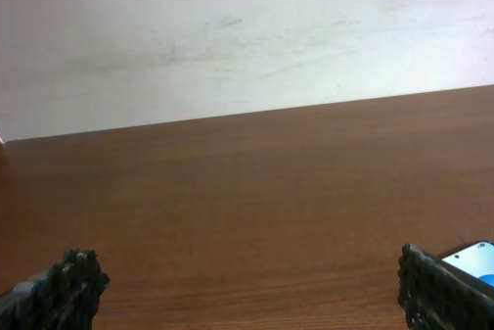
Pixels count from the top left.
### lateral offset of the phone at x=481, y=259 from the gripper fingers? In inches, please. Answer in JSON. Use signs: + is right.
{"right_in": 7.7}

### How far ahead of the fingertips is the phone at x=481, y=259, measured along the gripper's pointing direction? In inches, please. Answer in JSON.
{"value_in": 5.2}

